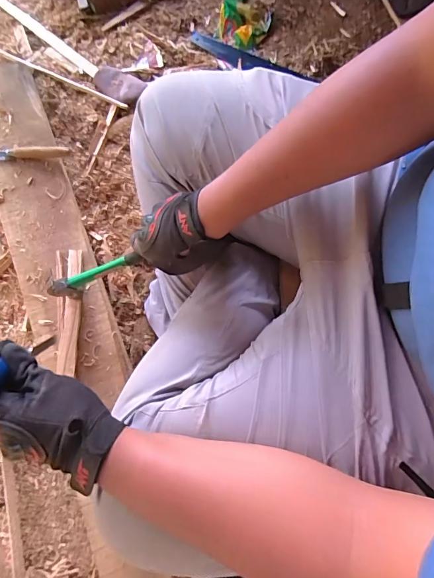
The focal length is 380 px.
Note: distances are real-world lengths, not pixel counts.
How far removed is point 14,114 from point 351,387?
2.231ft

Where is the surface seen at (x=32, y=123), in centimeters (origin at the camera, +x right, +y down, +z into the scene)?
(-33.0, -29.5, 62.9)

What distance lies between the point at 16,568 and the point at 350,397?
540 millimetres

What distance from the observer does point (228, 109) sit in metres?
0.468

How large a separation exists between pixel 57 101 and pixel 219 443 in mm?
668

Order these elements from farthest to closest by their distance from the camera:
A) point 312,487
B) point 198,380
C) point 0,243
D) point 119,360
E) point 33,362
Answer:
point 0,243, point 119,360, point 198,380, point 33,362, point 312,487

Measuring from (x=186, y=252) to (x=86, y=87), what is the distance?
0.495 meters

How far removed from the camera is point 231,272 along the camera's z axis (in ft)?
1.725

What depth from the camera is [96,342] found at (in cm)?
58.1

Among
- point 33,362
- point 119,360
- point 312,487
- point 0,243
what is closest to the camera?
point 312,487

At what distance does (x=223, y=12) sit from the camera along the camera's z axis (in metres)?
0.738

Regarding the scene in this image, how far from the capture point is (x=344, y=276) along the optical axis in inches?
16.15

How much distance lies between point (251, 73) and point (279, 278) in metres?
0.280

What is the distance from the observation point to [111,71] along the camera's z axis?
2.292 ft

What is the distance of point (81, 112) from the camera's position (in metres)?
0.678

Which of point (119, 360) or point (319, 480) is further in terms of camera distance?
point (119, 360)

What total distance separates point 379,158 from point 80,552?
66.9cm

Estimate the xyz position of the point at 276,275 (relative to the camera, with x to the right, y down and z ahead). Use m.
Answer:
(0.082, -0.022, 0.541)

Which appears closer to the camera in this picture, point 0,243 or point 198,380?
point 198,380

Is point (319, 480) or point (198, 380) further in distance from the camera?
point (198, 380)

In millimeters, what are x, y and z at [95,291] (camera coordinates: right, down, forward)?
(-196, 2, 597)

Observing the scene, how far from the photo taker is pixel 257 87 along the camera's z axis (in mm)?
469

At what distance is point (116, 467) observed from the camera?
364mm
